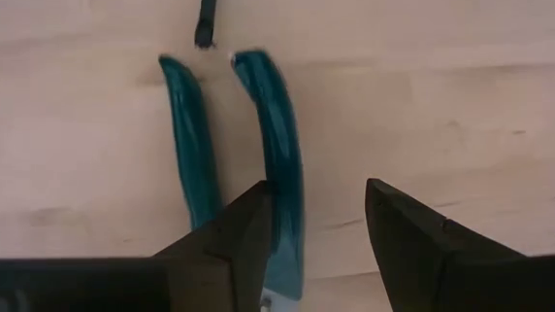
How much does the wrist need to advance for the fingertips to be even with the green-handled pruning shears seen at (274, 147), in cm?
Approximately 0.8 cm
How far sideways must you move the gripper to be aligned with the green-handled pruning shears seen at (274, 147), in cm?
Left by 1.7 cm
